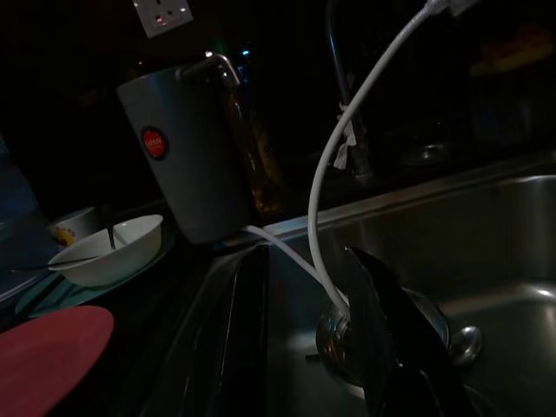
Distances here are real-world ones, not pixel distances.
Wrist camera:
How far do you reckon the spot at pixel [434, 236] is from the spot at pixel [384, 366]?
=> 19.4 in
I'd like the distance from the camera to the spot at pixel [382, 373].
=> 2.7 in
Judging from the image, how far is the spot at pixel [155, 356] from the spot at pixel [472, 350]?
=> 16.1 in
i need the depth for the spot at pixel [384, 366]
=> 2.7 in
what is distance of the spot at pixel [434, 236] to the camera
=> 20.3 in
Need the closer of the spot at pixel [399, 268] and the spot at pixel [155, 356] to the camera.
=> The spot at pixel [155, 356]
